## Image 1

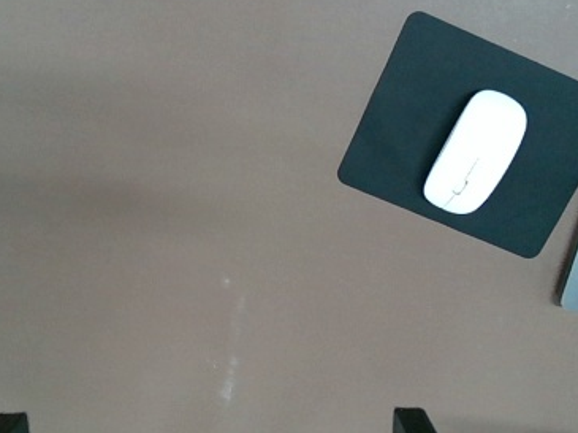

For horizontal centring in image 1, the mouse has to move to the left.
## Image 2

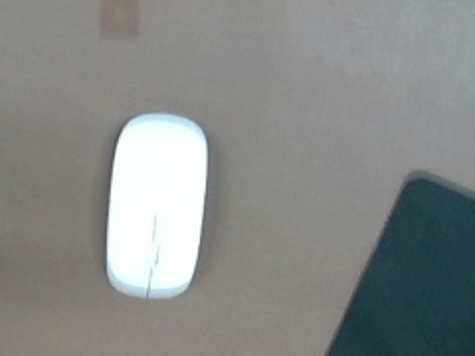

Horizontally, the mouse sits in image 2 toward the left.
